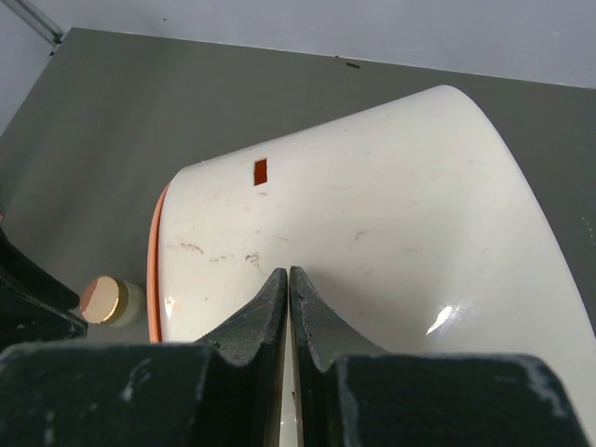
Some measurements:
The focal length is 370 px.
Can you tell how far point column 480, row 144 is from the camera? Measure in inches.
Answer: 5.6 inches.
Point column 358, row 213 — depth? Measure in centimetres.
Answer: 14.5 centimetres.
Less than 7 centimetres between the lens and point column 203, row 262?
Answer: No.
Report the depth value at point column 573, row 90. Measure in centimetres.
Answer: 38.5 centimetres.
